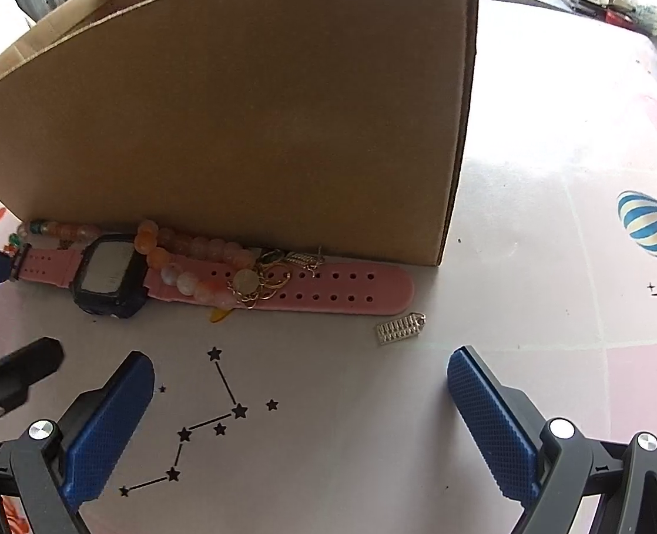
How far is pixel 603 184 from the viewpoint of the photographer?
5.60 inches

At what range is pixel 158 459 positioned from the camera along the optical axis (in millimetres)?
111

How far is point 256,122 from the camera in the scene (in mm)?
82

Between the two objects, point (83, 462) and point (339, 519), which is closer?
point (83, 462)

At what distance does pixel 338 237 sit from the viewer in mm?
126

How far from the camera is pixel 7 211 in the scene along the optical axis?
0.667 feet

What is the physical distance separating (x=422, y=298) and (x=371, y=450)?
57 mm

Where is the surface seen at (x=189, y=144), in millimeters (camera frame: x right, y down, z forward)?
(-39, -35, 93)

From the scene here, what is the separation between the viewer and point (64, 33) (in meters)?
0.189

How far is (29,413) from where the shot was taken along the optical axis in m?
0.126

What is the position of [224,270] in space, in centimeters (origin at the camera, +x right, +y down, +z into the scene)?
(-4.1, 0.2, 13.9)

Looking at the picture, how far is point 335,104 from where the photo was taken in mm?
75

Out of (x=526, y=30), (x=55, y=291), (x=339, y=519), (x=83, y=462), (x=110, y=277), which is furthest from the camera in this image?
(x=526, y=30)

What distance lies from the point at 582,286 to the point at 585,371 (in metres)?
0.035

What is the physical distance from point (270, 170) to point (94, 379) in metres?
0.123

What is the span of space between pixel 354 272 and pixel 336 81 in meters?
0.078

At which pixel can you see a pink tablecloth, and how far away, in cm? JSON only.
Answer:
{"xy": [565, 230], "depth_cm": 13.5}

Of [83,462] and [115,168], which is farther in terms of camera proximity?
[115,168]
